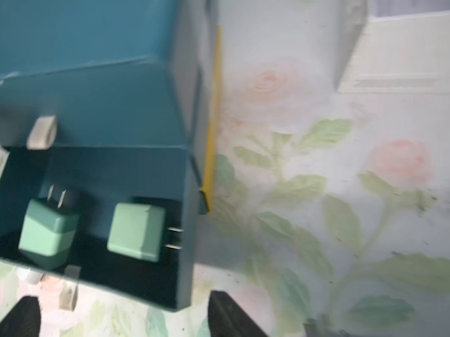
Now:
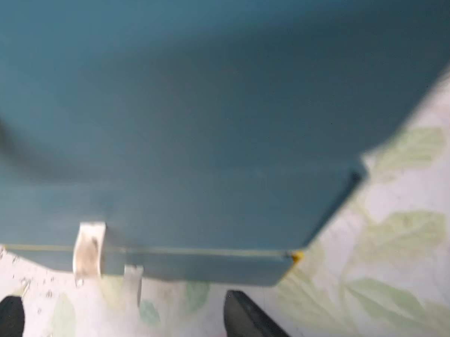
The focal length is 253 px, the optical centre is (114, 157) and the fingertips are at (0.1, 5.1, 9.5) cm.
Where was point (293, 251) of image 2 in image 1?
[201, 188]
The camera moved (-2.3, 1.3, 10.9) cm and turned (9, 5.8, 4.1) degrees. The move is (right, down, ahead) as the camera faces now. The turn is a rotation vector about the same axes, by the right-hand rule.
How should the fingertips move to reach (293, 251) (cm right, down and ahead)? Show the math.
In image 1: (201, 188)
Lens distortion: small
With the camera's turn undone = (201, 188) rotated by (-9, -5.8, -4.1) degrees = (179, 222)
Parallax in x = 179 - 293 = -114 px
Pixels from centre = 179 - 114 = 65 px
Depth = (focal length × move right - pixels from centre × move ahead) / parallax = (253 × (-2.3) - 65 × 10.9) / (-114) = (-581.9 - 708.5) / (-114) = -1290.4 / (-114) = 11.3 cm
Right of the camera ≈ 8.0 cm
Down from the camera ≈ 3.9 cm
From the fingertips = (right, down, depth) - fingertips = (8.0, 3.9, 11.3) - (0.1, 5.1, 9.5) = (7.9, -1.2, 1.8) cm
Between the fingers? no
